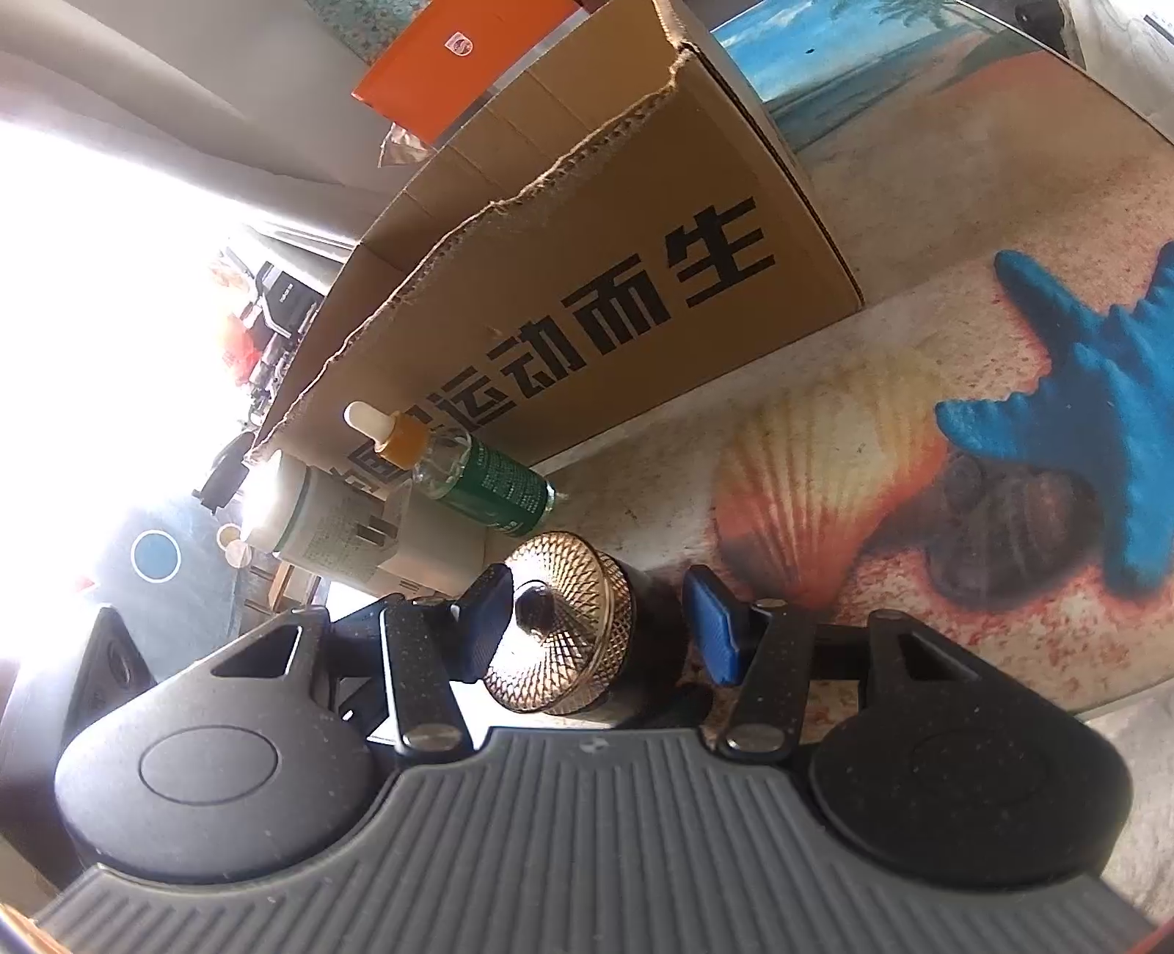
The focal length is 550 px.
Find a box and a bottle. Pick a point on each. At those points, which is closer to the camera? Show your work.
Box: at (613, 236), depth: about 16.0 cm
Bottle: at (454, 468), depth: about 22.4 cm
Depths: 16.0 < 22.4
Closer to the camera: box
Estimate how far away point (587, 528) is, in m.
0.233
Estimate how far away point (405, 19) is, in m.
1.287
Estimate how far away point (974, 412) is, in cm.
13.7
